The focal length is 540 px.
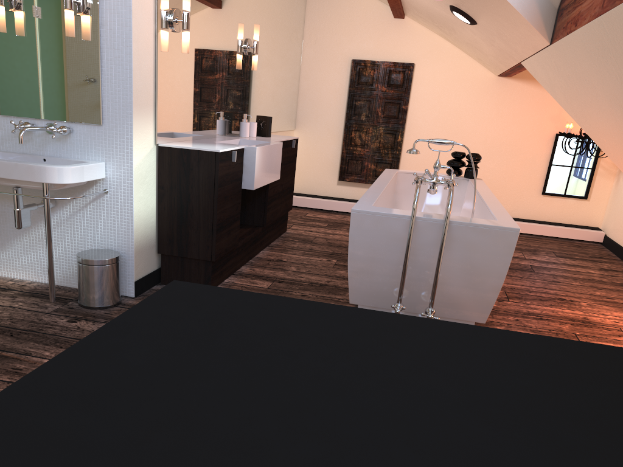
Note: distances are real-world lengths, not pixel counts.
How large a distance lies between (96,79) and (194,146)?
60 centimetres

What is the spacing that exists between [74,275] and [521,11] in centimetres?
287

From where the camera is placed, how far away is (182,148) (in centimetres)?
299

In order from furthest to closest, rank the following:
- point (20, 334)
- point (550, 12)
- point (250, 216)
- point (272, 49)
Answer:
point (272, 49)
point (250, 216)
point (550, 12)
point (20, 334)

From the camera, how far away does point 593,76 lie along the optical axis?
8.61ft

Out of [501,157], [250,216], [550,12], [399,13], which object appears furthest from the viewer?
[501,157]

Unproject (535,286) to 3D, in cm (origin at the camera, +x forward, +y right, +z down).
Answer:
(389, 162, 23)

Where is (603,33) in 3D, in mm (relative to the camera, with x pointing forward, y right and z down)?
(2215, 1199, -910)

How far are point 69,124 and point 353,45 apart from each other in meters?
3.70

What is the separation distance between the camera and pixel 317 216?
571 centimetres

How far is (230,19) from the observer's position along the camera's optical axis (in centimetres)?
378

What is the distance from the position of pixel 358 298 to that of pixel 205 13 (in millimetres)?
2031

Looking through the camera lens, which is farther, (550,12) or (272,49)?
(272,49)

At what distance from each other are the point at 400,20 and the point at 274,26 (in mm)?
1527

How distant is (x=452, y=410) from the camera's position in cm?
69

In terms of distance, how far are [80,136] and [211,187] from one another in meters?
0.73

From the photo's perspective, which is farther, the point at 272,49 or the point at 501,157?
the point at 501,157

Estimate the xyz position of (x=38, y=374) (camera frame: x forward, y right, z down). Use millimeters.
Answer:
(691, -351, 153)

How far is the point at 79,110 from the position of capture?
278cm

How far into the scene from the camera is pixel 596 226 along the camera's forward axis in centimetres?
567

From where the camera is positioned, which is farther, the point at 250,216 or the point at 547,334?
the point at 250,216

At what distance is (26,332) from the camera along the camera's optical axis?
252 centimetres

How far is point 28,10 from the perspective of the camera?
2.70 meters
